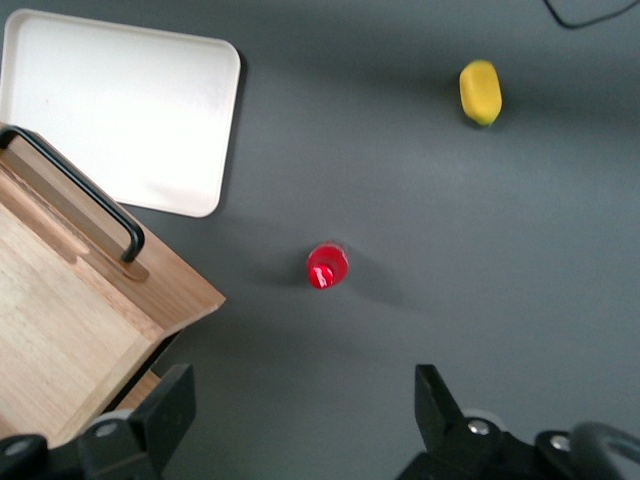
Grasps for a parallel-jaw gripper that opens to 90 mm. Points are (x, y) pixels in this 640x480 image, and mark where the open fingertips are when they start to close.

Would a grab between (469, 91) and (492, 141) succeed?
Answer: No

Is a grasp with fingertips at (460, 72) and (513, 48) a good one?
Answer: No

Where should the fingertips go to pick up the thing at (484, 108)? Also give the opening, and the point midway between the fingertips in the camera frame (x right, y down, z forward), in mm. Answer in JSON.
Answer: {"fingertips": [[448, 100], [505, 90]], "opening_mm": 81, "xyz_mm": [216, -206, 546]}

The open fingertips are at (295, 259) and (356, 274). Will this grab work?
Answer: Yes

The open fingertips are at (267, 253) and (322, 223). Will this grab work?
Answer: No

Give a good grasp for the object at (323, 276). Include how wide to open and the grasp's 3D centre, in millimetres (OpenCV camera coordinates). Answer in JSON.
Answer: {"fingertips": [[313, 300], [331, 240]], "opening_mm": 73, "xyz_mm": [-3, 35, 441]}

